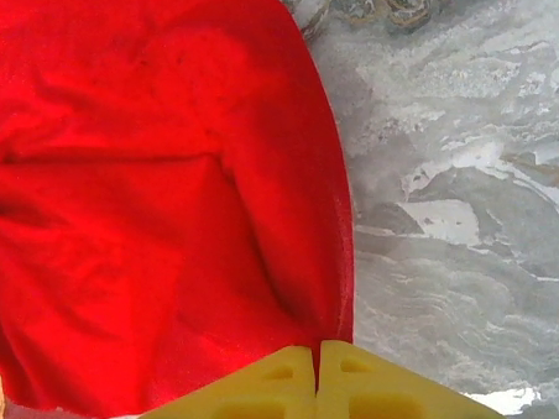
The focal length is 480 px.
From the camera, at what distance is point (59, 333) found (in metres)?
0.307

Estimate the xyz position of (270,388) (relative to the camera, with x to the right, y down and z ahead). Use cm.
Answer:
(-0.1, 2.7, 7.5)

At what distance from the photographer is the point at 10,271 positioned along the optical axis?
320 mm

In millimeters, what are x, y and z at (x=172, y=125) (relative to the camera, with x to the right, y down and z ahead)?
(-57, -45, 262)

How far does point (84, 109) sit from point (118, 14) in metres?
0.058

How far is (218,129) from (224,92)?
0.019 meters

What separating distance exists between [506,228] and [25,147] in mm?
284

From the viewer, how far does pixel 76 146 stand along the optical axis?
293 millimetres

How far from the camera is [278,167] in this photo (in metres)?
0.209

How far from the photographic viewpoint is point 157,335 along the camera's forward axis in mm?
278

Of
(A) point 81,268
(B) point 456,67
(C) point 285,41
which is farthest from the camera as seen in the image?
(A) point 81,268

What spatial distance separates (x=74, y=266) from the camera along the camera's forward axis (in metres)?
0.298

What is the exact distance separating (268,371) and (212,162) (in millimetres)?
178

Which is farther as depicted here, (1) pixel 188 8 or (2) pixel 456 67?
(1) pixel 188 8

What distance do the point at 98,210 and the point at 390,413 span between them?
24.5cm

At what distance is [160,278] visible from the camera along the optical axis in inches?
10.73

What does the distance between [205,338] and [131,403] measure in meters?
0.088

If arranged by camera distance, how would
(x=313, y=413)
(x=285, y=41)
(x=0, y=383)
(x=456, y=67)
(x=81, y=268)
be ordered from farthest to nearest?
1. (x=0, y=383)
2. (x=81, y=268)
3. (x=285, y=41)
4. (x=456, y=67)
5. (x=313, y=413)

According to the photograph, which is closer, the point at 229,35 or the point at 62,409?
the point at 229,35

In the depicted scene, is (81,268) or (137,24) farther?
(81,268)

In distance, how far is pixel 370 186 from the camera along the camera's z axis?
224mm

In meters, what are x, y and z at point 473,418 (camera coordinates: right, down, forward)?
(0.026, 0.028, 0.064)

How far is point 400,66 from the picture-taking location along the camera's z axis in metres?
0.210
